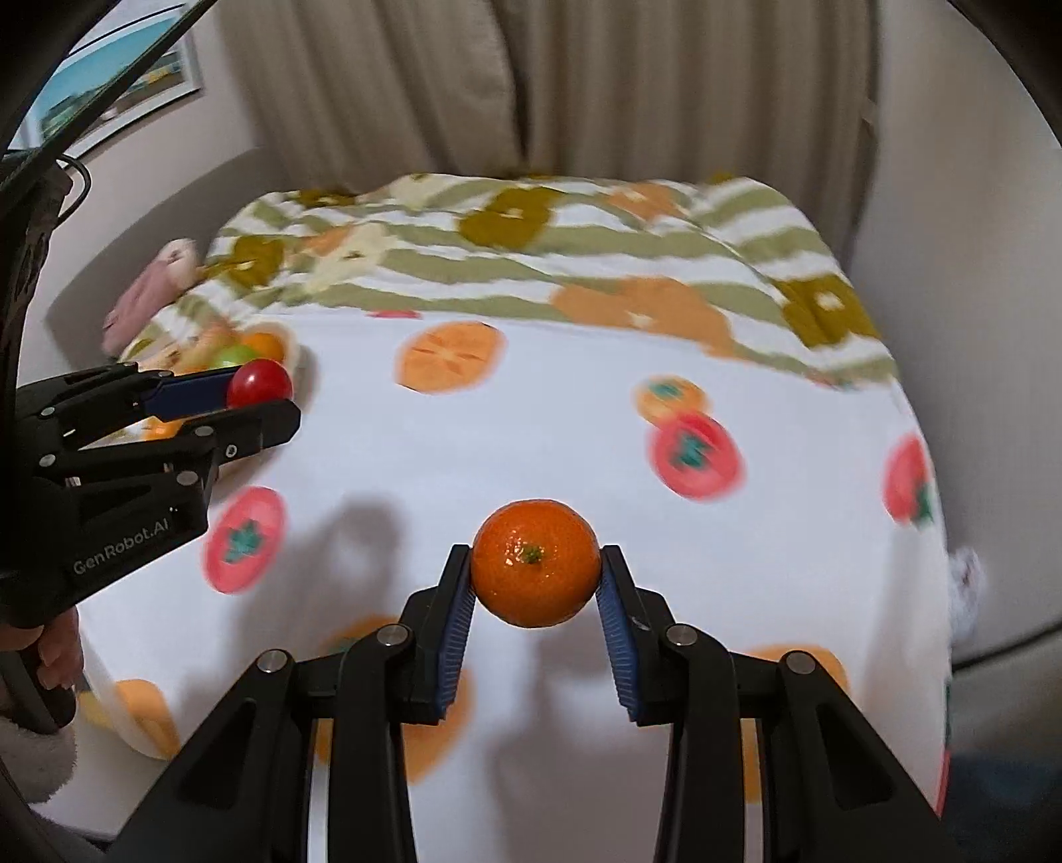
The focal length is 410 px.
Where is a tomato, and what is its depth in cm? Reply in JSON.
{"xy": [259, 379], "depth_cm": 14.3}
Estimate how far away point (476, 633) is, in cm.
18.5
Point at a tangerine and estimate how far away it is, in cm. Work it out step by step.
Location: (536, 555)
Edges: (470, 563), (600, 563)
Span in the image = 600 - 470 = 130 px
True span ≈ 3.5 cm
Depth = focal length · true span / span in the image = 410 · 3.5 / 130 = 11.0 cm
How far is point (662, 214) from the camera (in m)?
0.816
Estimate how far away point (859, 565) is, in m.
0.172
